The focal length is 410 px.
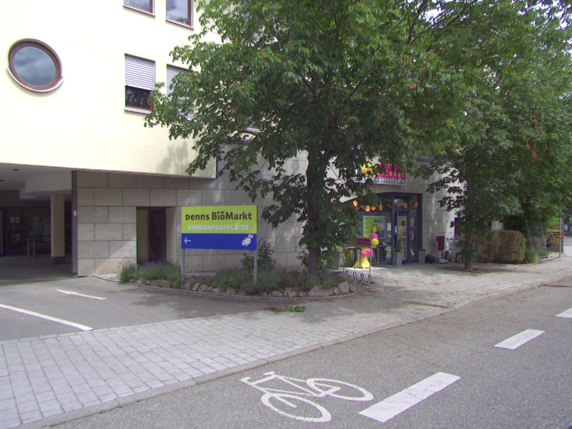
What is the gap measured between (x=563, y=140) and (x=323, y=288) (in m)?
12.0

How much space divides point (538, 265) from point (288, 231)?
1079 cm

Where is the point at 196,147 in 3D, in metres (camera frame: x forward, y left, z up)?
(10.33, 2.30, 1.66)

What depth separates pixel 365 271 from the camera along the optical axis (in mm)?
13922

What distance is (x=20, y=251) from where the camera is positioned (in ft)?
62.2

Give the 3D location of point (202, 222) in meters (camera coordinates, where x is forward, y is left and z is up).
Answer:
(9.78, 2.03, -0.18)

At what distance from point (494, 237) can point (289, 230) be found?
7658 mm

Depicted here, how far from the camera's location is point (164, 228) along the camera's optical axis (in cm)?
1440

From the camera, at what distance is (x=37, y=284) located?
10194 millimetres

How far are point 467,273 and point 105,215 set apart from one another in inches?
472

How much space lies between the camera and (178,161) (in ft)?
39.6

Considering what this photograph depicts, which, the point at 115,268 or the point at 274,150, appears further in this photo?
the point at 115,268

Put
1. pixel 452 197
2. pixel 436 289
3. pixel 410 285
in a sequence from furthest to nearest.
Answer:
pixel 452 197, pixel 410 285, pixel 436 289

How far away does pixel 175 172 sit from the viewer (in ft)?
39.3

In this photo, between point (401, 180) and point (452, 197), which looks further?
point (452, 197)

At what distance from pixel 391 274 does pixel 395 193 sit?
463 cm

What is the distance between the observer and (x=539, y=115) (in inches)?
581

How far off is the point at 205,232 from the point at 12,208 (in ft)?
55.5

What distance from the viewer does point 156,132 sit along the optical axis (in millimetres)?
11604

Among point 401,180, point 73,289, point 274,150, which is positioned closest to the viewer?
point 274,150

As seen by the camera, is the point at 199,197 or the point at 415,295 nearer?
the point at 415,295

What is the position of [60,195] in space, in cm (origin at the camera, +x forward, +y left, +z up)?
(1517, 872, 73)

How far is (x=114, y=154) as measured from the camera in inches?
425
